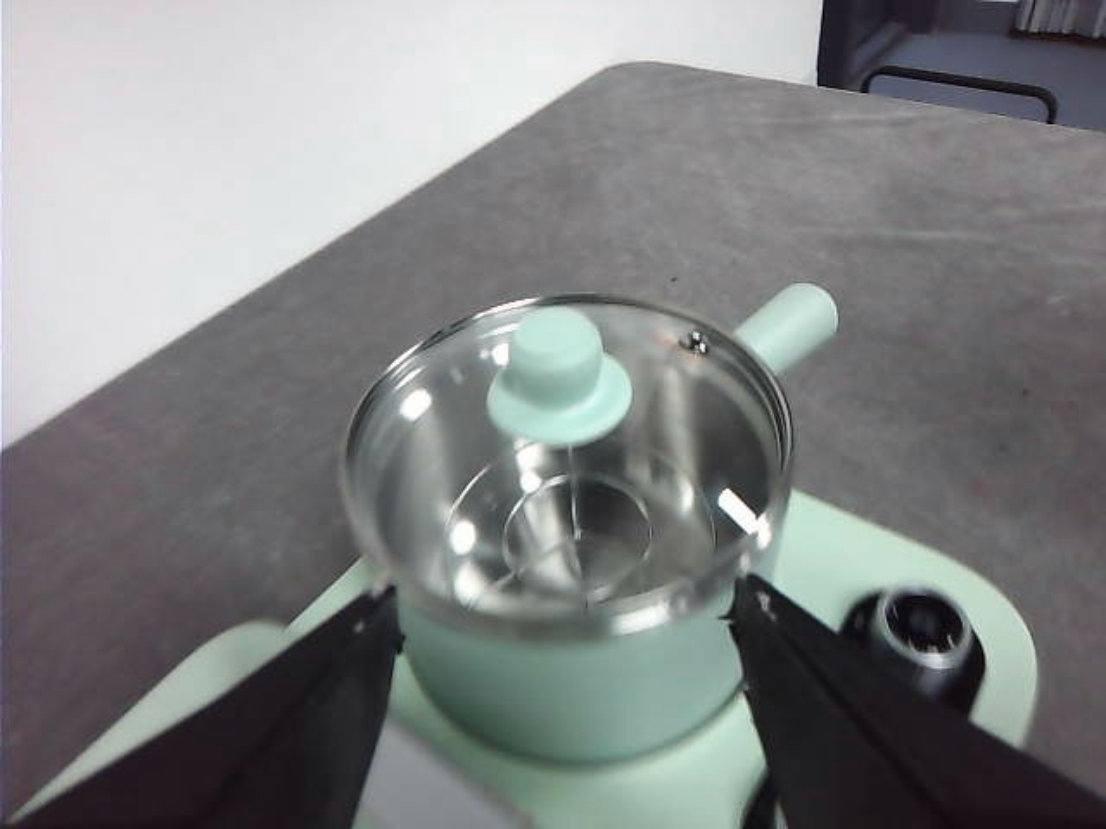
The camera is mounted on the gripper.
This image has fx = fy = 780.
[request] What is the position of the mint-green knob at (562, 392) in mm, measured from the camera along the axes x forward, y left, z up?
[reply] [251, 1, 7]
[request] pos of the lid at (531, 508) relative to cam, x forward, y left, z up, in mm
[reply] [344, 15, -41]
